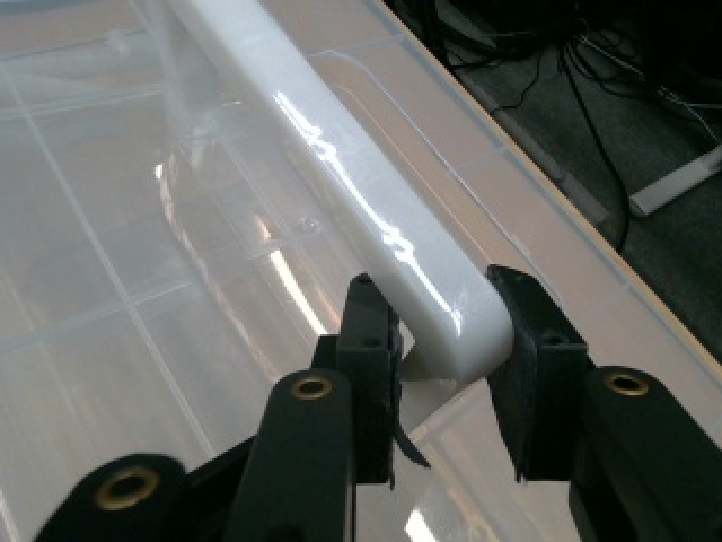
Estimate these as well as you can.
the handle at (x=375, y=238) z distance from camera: 9.1 cm
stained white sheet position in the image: No stained white sheet in view
